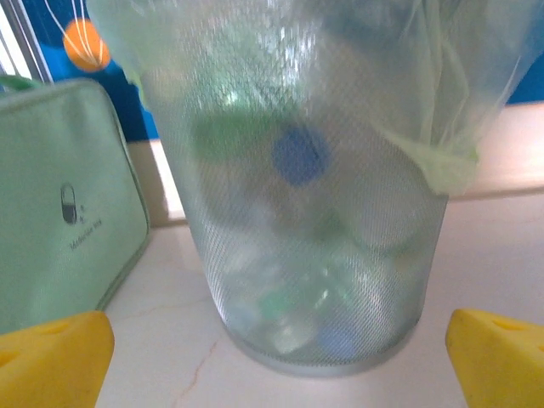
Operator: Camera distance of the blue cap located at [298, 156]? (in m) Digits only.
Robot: 0.20
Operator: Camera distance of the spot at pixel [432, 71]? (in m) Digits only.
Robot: 0.17
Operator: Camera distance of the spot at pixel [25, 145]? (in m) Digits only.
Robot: 0.28
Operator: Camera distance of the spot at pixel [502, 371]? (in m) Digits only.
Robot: 0.07
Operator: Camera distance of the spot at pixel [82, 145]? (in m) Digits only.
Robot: 0.35
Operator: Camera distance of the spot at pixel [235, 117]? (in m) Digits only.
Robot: 0.19
